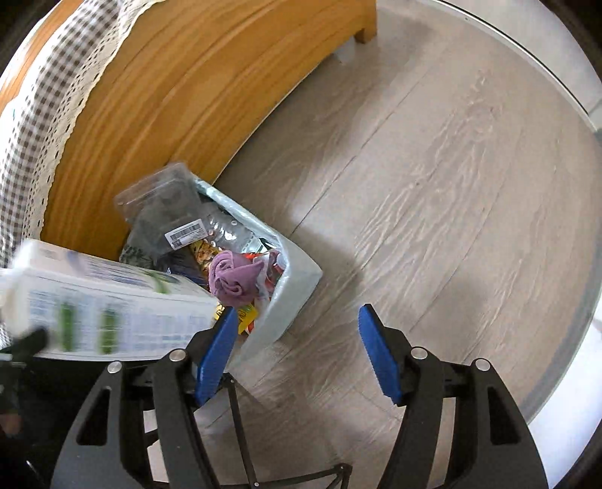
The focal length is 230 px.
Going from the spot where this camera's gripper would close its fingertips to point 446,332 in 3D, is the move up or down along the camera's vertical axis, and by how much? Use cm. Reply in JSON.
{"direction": "down", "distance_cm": 12.5}

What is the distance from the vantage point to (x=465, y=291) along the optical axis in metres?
0.36

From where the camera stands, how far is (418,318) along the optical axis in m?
0.39

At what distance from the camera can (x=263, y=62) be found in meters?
0.32

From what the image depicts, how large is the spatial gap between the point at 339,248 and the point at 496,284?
0.35 meters

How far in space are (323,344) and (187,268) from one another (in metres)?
0.31

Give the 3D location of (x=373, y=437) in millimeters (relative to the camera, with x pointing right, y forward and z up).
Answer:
(168, 383, -429)

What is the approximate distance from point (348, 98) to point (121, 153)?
19.23 inches

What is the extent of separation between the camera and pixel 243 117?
1.286 ft

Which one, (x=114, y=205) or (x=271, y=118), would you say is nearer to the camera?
(x=114, y=205)

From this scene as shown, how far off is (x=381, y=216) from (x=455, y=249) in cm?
16.5

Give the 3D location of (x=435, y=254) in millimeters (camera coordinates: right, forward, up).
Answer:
(259, 389, -8)

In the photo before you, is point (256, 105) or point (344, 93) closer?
point (256, 105)

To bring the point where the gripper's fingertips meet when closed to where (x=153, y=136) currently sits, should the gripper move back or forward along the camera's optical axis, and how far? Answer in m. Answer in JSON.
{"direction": "forward", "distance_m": 0.133}

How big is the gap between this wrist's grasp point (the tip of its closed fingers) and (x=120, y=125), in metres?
0.32

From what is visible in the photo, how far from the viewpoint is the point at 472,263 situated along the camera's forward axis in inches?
14.33

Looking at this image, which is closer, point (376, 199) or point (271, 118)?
point (376, 199)

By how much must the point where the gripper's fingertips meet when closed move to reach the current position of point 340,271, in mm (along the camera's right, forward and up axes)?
(76, 307, -3)

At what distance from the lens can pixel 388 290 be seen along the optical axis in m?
0.41

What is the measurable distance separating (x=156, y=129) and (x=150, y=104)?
46mm

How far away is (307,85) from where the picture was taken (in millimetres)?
493

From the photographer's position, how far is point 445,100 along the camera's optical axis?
391 millimetres

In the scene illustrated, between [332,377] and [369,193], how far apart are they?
14.95 inches

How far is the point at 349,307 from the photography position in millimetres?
425

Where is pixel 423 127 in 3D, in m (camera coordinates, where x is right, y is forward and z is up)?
(0.275, 0.408, 0.272)
